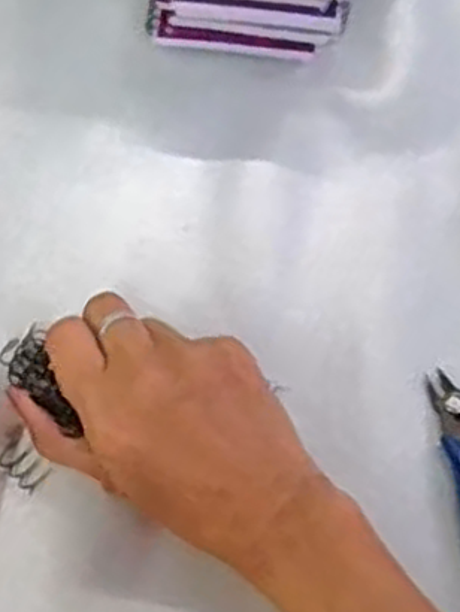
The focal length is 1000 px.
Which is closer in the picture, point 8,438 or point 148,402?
point 148,402

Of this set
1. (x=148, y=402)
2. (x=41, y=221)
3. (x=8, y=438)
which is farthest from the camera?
(x=41, y=221)

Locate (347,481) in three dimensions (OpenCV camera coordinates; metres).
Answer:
(0.049, 0.073, 0.416)

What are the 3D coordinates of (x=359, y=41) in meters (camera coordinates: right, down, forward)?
(0.066, -0.136, 0.518)

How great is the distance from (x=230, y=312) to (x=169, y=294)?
0.094ft

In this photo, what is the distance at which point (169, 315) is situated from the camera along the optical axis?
1.438 ft

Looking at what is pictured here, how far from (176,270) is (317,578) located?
0.515 ft

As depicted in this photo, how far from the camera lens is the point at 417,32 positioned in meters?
0.523

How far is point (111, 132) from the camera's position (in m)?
0.485

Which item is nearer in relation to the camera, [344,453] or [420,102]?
[344,453]

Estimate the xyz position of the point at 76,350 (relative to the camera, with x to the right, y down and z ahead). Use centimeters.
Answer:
(-5.8, 1.7, 37.7)

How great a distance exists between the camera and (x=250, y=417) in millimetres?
378

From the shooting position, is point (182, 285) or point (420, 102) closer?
point (182, 285)

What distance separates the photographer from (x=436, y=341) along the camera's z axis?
0.446 metres

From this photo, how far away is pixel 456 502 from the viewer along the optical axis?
0.415 m

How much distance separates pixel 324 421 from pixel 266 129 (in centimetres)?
15.4

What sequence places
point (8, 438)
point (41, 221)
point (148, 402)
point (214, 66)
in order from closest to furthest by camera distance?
point (148, 402)
point (8, 438)
point (41, 221)
point (214, 66)

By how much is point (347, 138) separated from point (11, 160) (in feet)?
0.535

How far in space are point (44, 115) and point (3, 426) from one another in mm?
161

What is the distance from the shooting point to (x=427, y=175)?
48.6 cm

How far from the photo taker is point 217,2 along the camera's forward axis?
1.611ft

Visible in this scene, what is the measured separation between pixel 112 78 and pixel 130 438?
0.683 ft

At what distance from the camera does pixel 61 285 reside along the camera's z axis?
44.3cm
